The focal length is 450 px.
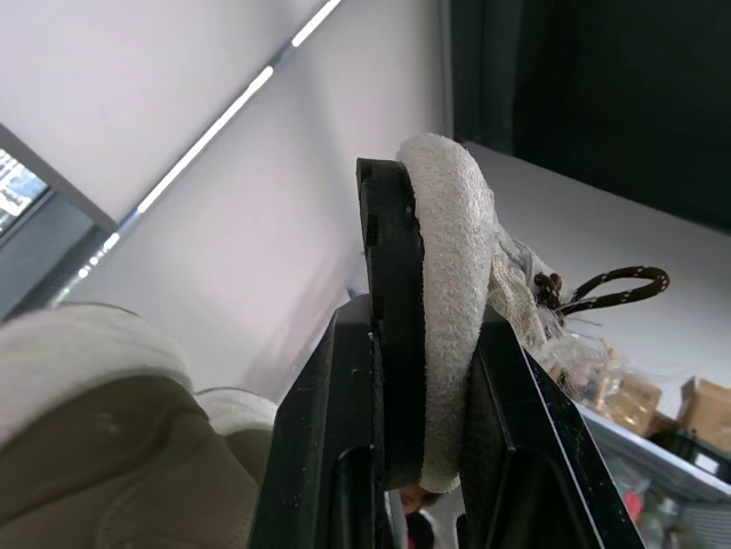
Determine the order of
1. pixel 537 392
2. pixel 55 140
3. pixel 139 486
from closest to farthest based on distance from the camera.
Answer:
pixel 537 392 < pixel 139 486 < pixel 55 140

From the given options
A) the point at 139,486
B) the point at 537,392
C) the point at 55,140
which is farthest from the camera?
the point at 55,140

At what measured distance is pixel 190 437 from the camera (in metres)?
0.157

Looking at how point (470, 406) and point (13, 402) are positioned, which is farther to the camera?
point (13, 402)

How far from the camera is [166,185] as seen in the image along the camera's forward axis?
104.0 cm

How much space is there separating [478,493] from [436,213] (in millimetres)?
45

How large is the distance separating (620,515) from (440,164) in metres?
0.063

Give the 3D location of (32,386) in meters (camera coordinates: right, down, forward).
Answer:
(-0.107, 0.036, 0.142)

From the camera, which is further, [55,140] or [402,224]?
[55,140]

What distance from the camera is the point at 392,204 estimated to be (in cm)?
8.4

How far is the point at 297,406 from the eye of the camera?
65 mm

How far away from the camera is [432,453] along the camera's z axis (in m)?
0.076

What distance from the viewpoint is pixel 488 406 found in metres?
0.065

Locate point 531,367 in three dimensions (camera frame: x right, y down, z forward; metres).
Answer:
(0.026, 0.015, 0.071)

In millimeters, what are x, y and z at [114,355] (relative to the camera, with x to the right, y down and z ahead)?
(-90, 29, 159)

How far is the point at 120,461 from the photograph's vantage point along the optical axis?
139 millimetres

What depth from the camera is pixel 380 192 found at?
8.6 centimetres

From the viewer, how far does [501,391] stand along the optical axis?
0.212 feet

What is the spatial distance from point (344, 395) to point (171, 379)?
134 mm

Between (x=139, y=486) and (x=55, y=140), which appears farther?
(x=55, y=140)

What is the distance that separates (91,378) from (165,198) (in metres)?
1.007
